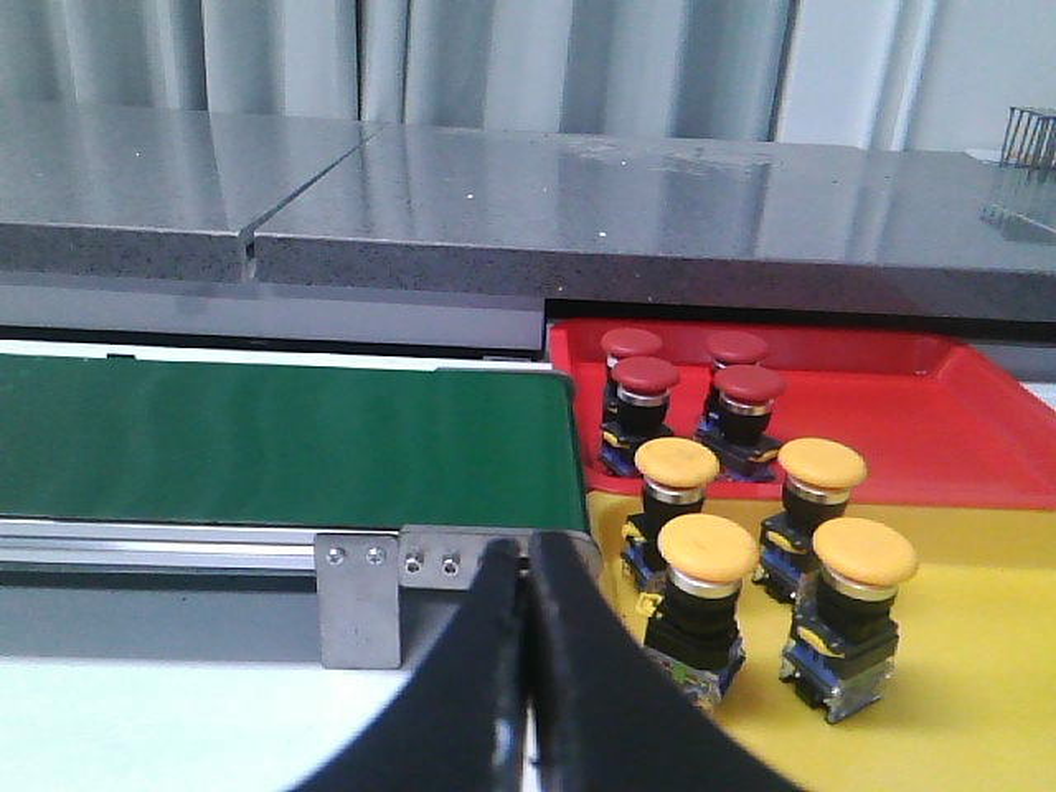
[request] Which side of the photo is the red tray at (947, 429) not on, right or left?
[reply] left
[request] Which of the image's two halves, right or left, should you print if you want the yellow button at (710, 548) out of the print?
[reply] left
